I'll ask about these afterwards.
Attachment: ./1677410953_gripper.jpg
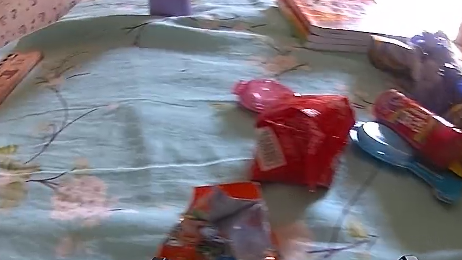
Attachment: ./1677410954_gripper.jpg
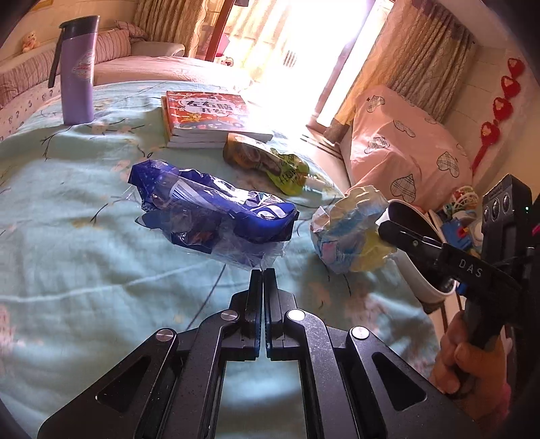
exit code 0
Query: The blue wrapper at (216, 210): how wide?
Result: 1.7 in
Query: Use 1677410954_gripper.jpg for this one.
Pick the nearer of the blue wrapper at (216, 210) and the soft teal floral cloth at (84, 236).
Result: the blue wrapper
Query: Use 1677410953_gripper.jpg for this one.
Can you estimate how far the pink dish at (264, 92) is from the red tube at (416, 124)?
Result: 5.1 in
